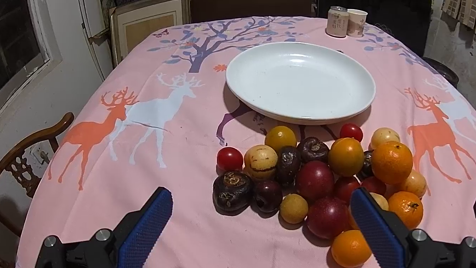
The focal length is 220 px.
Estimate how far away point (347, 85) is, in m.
0.376
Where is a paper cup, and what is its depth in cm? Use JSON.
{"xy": [357, 17], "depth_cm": 56.3}
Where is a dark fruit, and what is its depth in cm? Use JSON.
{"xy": [316, 179], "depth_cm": 19.9}
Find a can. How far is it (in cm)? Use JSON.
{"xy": [337, 17], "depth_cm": 55.8}
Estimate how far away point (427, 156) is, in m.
0.248
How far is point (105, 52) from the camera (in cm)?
127.7
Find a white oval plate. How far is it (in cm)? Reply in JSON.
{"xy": [298, 83], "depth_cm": 37.9}
